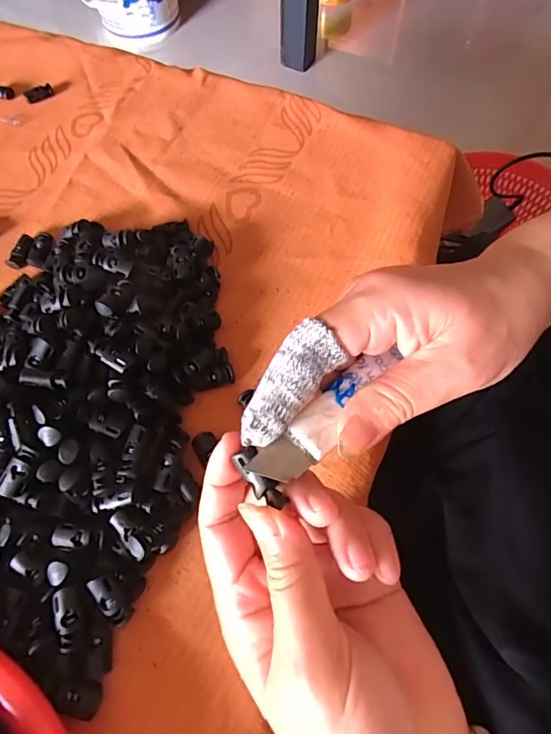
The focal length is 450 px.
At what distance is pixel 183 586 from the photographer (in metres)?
0.253

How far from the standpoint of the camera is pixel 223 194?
35.4 cm

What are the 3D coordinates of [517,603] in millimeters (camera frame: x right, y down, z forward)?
(135, 129, 273)

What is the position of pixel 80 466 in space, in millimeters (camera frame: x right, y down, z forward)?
(-103, 51, 244)

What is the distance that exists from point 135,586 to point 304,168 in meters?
0.321

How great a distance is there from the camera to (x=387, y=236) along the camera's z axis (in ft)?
1.090

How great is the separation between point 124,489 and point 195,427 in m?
0.054

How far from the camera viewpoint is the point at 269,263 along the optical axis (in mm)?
329

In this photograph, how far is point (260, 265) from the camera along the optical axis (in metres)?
0.329

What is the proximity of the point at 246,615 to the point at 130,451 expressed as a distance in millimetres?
107

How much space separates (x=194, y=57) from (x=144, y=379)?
5.613 feet

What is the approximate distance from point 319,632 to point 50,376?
18.4 centimetres

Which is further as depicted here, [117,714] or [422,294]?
[117,714]

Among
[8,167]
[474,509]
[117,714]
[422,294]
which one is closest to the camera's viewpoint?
[422,294]

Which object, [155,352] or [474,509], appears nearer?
[155,352]

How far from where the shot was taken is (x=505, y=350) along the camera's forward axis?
17.8 centimetres

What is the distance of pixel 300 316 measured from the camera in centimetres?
31.6

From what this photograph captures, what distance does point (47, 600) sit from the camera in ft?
0.776

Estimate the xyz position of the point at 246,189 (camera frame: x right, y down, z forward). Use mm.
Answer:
(-24, -148, 358)

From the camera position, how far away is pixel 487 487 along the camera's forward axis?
304mm

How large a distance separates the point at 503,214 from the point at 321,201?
45.5 centimetres

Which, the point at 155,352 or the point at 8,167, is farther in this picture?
the point at 8,167

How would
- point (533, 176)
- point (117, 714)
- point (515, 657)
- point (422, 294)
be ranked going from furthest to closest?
point (533, 176) > point (515, 657) > point (117, 714) > point (422, 294)
